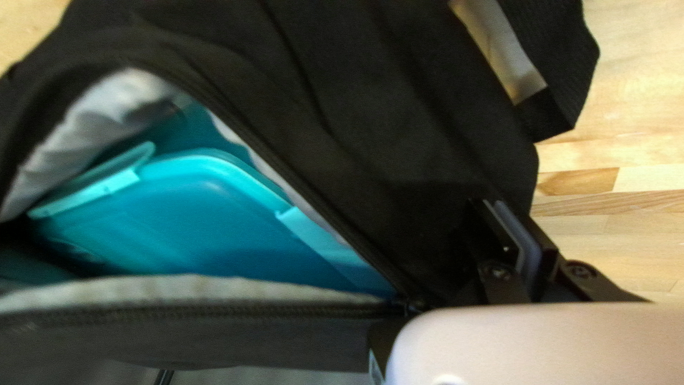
**How far back from the lens is the surface at 529,103 (cm)?**
20.3 cm

**What's the depth to the surface at 461,340 (cm)?**
7.4 cm

**Tell me: the surface at 605,251 or the surface at 167,330, which is nearer the camera?**
the surface at 167,330

**Tell me which of the surface at 450,360 and the surface at 310,226 sits nearer to the lens.**
the surface at 450,360

